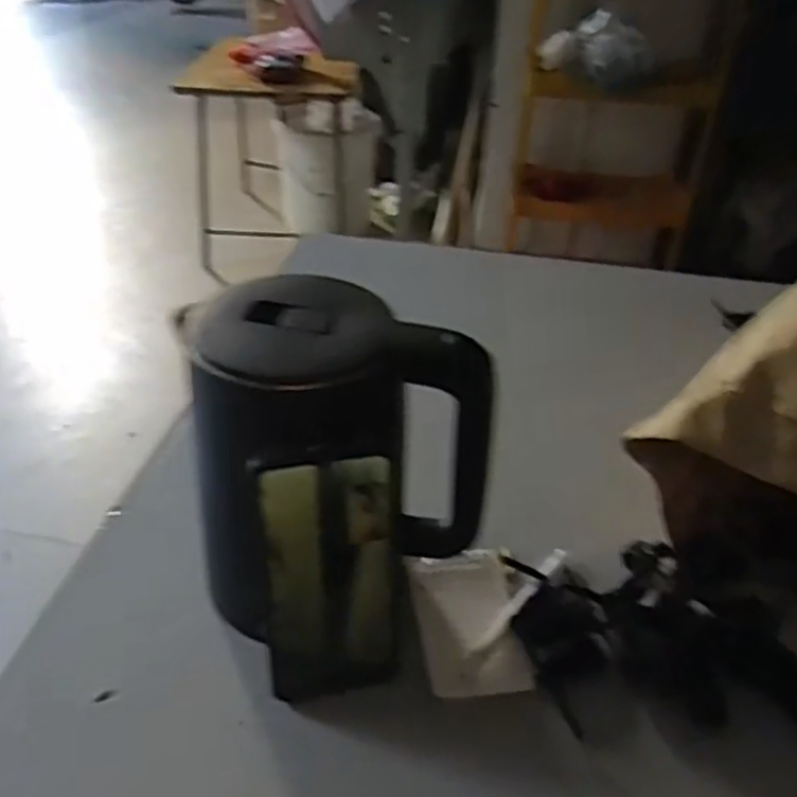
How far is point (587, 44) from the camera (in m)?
1.580
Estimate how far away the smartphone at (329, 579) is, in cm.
43.2
